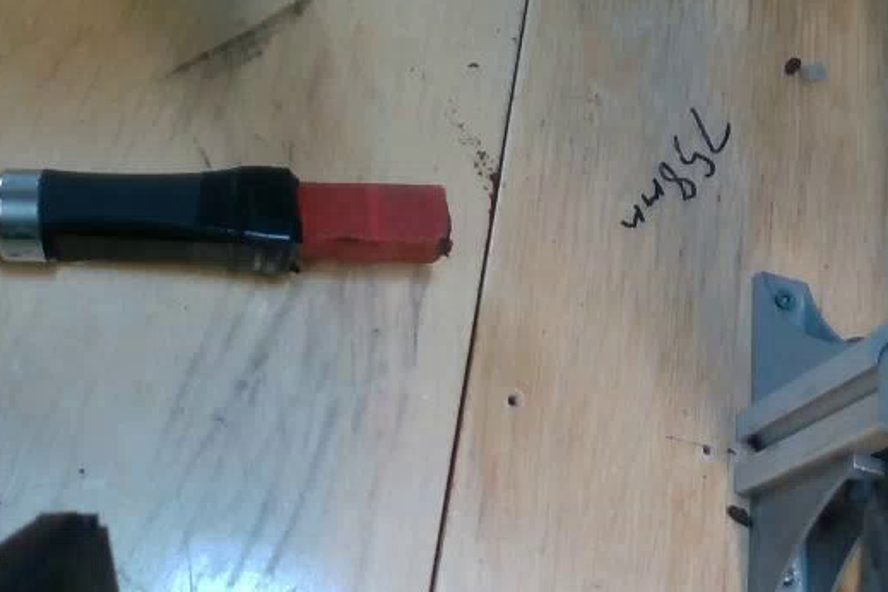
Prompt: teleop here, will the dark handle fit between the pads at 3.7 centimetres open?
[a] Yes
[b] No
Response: [a]

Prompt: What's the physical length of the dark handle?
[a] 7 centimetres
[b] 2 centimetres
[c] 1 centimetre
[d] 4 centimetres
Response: [a]

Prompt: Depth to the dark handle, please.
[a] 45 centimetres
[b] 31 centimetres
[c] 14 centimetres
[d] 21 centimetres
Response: [b]

